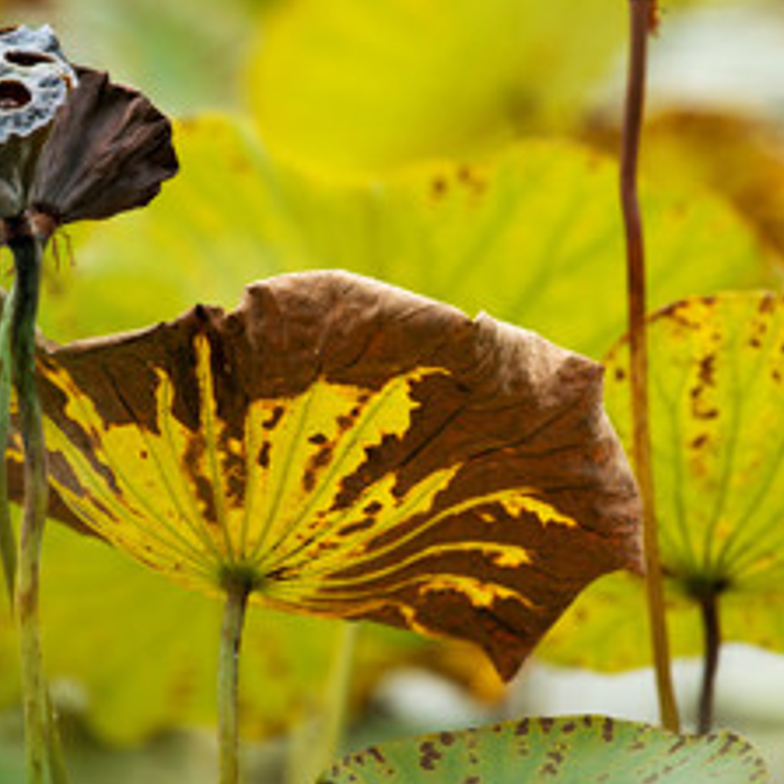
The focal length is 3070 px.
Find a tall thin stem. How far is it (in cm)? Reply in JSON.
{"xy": [635, 334], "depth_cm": 113.1}
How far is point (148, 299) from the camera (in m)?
1.395
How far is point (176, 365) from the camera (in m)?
1.082
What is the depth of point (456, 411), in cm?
109.5
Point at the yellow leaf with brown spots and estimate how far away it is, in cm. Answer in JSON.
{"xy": [351, 460], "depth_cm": 111.6}
